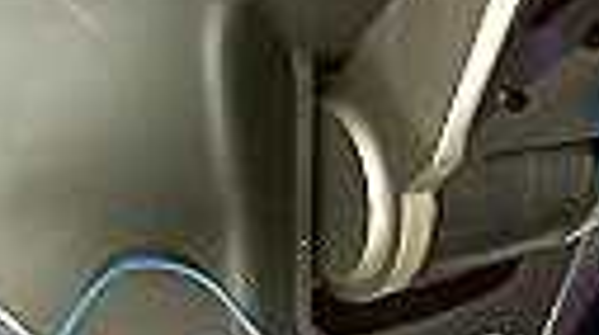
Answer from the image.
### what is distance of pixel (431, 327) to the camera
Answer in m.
0.298 m

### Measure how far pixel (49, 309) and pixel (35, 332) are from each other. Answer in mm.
13 mm

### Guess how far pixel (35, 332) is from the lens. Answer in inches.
7.8 in

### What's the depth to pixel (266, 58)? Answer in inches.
9.0 in

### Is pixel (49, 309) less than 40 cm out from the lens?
Yes

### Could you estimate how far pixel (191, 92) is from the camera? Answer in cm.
23.4 cm

